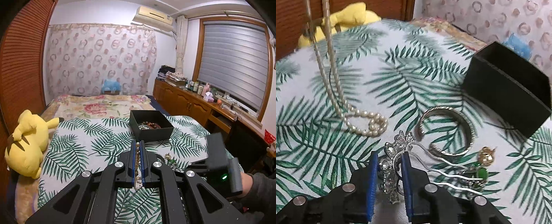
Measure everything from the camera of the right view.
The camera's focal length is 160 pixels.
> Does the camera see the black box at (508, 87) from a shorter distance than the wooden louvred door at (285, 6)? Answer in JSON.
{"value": true}
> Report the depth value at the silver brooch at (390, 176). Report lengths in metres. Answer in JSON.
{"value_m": 0.111}
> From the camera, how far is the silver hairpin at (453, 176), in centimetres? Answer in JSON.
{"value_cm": 14.0}
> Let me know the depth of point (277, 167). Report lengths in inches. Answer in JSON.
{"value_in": 4.3}
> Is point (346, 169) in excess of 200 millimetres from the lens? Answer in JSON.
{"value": false}
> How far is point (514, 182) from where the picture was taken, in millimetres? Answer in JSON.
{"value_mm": 143}
